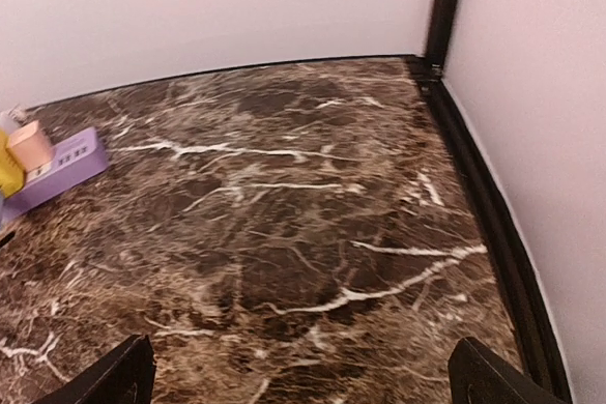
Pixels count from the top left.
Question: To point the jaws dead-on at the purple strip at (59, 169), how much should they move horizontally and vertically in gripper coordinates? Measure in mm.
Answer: 265 millimeters to the left, 40 millimeters down

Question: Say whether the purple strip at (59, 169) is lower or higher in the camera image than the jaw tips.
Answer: higher

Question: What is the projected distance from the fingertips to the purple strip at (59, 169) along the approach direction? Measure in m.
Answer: 0.236 meters

